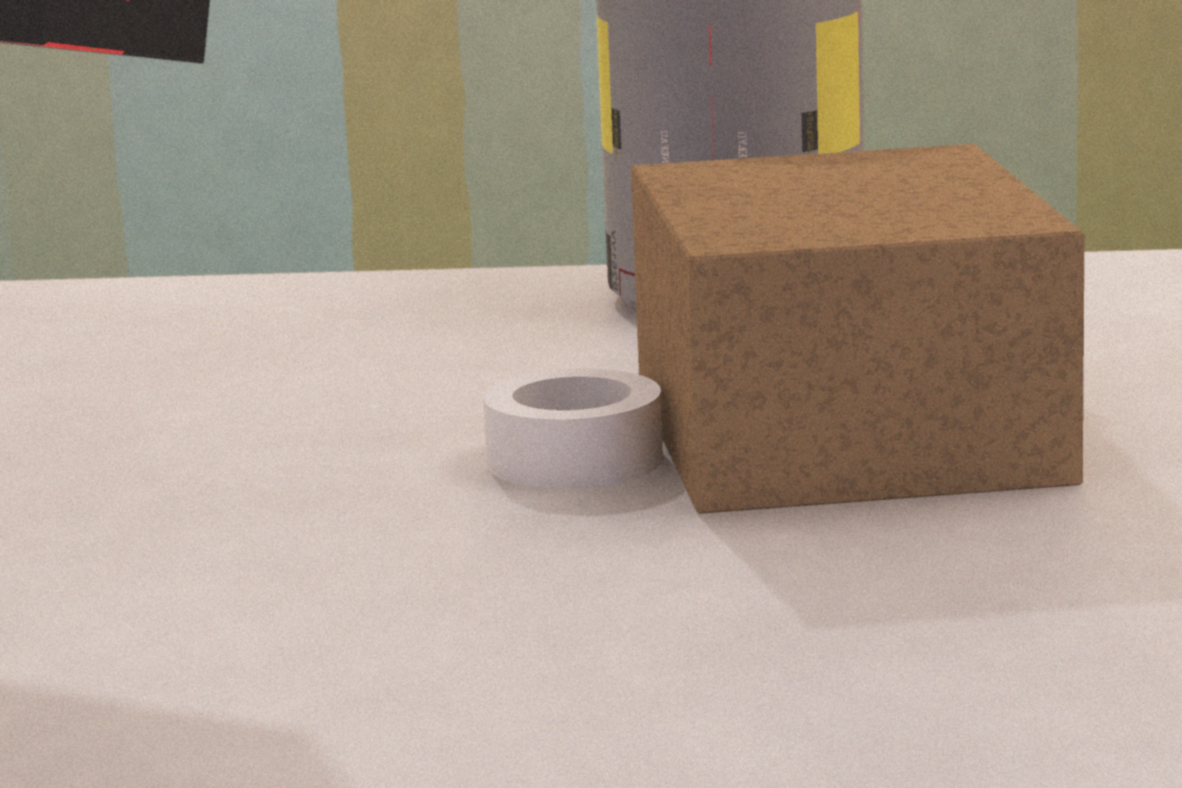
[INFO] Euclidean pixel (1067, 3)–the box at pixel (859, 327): 321.0 centimetres
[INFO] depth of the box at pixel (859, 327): 73.4 centimetres
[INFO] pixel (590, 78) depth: 398.0 centimetres
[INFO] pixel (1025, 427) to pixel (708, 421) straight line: 8.2 centimetres
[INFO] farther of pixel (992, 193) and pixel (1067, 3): pixel (1067, 3)
